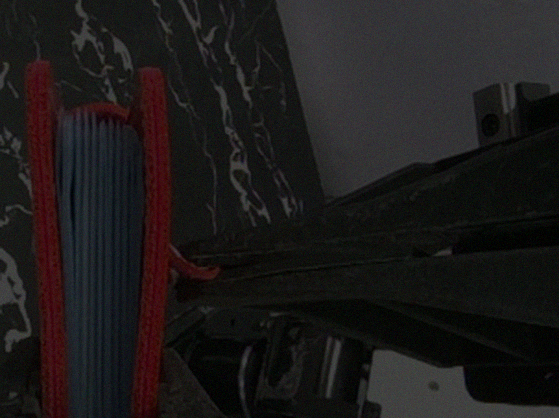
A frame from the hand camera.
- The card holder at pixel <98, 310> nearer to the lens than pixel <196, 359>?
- yep
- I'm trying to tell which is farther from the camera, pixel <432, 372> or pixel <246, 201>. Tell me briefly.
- The farther one is pixel <246, 201>.
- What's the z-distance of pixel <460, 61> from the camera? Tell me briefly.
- It's about 71.1 centimetres away.
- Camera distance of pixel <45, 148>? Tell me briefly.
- Somewhere near 11.3 centimetres.
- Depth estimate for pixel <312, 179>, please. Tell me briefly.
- I'd say 76.6 centimetres.
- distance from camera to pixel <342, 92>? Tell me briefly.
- The depth is 76.9 centimetres.
